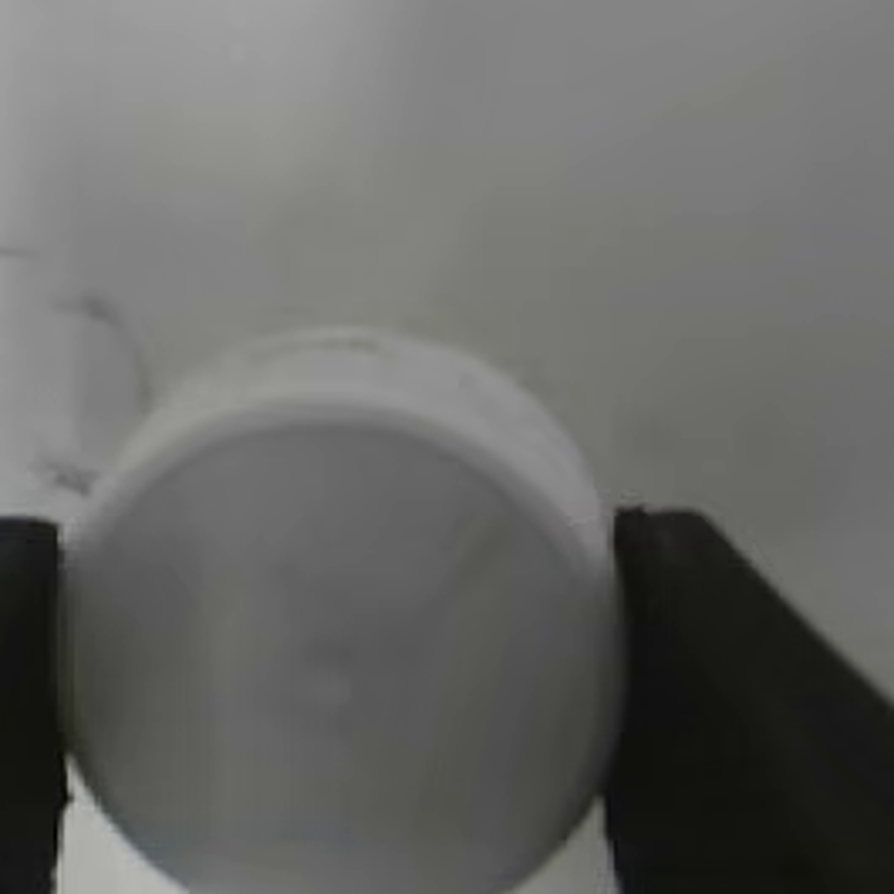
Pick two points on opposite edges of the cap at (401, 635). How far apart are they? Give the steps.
Real span: about 3.7 cm
Edge pixels: (59, 635), (619, 635)
Apparent span = 619 - 59 = 560 px
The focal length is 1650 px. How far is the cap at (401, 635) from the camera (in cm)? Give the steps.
Depth = focal length * real span / apparent span = 1650 * 3.7 / 560 = 10.9 cm
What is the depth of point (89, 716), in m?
0.11
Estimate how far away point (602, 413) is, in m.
0.13
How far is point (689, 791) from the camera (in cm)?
9.9
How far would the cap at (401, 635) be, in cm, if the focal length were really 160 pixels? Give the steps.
Depth = focal length * real span / apparent span = 160 * 3.7 / 560 = 1.1 cm
